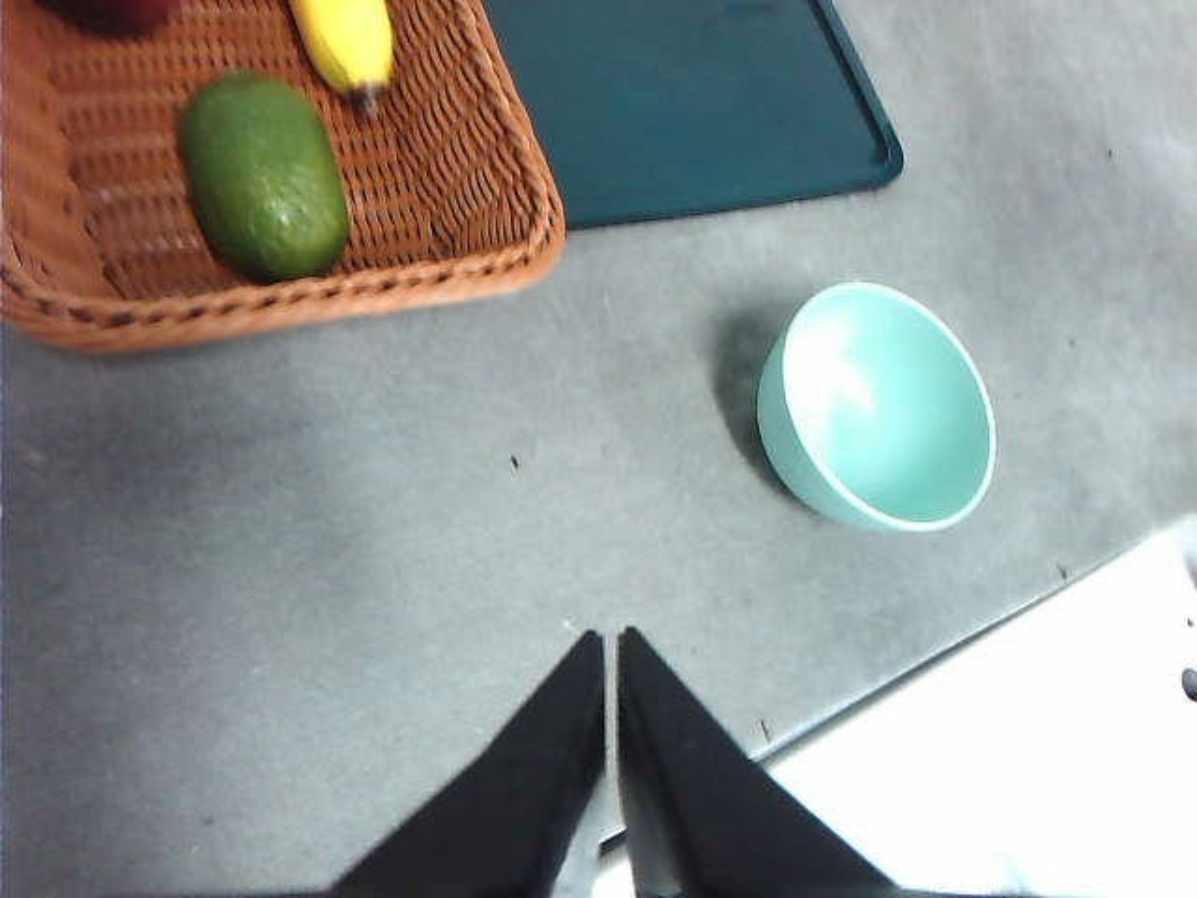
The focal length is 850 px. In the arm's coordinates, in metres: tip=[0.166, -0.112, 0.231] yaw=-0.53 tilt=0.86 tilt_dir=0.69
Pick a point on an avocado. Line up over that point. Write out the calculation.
Avocado: at (264, 173)
Spot straight below the gripper: (393, 768)
Error right in the picture ≈ -0.074 m
Error up in the picture ≈ 0.184 m
Picture right, in the arm's axes = (cos(yaw), sin(yaw)) = (cos(-0.53), sin(-0.53)) = (0.863, -0.506)
Picture up, in the arm's axes = (-sin(yaw), cos(yaw)) = (0.506, 0.863)
Move = error right × picture right + error up × picture up = -0.074 × (0.863, -0.506) + 0.184 × (0.506, 0.863) = (0.029, 0.196) m
Goal = tip + move = (0.166, -0.112) + (0.029, 0.196) = (0.195, 0.084) m
Length of the move = √(0.029² + 0.196²) = 0.198 m
Already lined up (within 0.02 m)? 0.198 ≥ 0.02, so no
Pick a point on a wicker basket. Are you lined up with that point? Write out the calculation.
Wicker basket: at (490, 242)
Spot straight below the gripper: (393, 768)
Error right in the picture ≈ 0.010 m
Error up in the picture ≈ 0.196 m
Picture right, in the arm's axes = (cos(yaw), sin(yaw)) = (cos(-0.53), sin(-0.53)) = (0.863, -0.506)
Picture up, in the arm's axes = (-sin(yaw), cos(yaw)) = (0.506, 0.863)
Move = error right × picture right + error up × picture up = 0.010 × (0.863, -0.506) + 0.196 × (0.506, 0.863) = (0.108, 0.164) m
Goal = tip + move = (0.166, -0.112) + (0.108, 0.164) = (0.274, 0.052) m
Length of the move = √(0.108² + 0.164²) = 0.196 m
Lined up (within 0.02 m)? 0.196 ≥ 0.02, so no
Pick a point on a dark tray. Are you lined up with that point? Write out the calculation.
Dark tray: at (683, 103)
Spot straight below the gripper: (393, 768)
Error right in the picture ≈ 0.119 m
Error up in the picture ≈ 0.347 m
Picture right, in the arm's axes = (cos(yaw), sin(yaw)) = (cos(-0.53), sin(-0.53)) = (0.863, -0.506)
Picture up, in the arm's axes = (-sin(yaw), cos(yaw)) = (0.506, 0.863)
Move = error right × picture right + error up × picture up = 0.119 × (0.863, -0.506) + 0.347 × (0.506, 0.863) = (0.278, 0.239) m
Goal = tip + move = (0.166, -0.112) + (0.278, 0.239) = (0.444, 0.127) m
Length of the move = √(0.278² + 0.239²) = 0.367 m
Lined up (within 0.02 m)? 0.367 ≥ 0.02, so no
